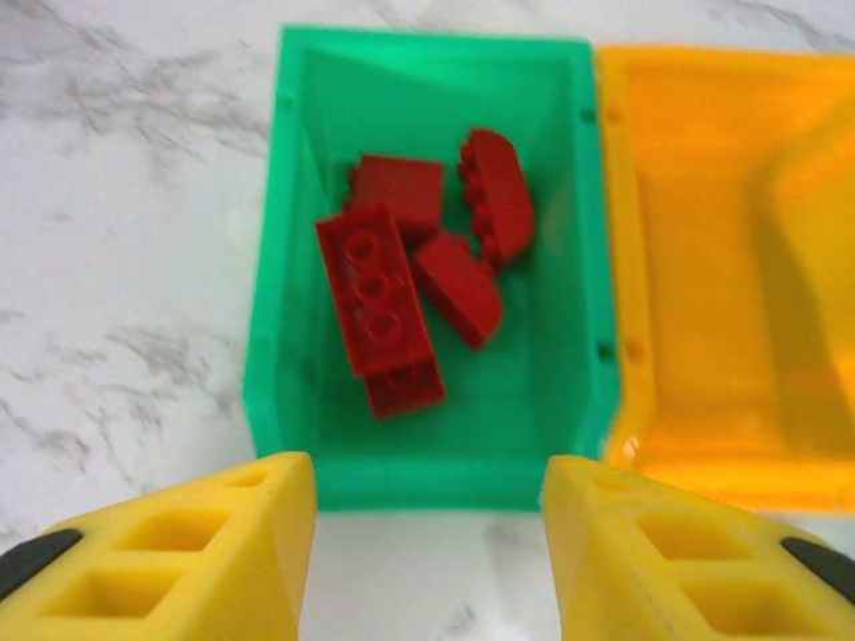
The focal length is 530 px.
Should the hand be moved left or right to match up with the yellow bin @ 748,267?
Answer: right
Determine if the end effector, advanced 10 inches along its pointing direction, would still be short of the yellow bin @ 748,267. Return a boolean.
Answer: false
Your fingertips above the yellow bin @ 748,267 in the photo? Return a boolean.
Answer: false
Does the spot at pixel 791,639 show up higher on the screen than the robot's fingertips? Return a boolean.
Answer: false
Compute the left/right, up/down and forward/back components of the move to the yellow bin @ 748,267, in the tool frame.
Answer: 6.3 inches right / 1.4 inches down / 7.0 inches forward
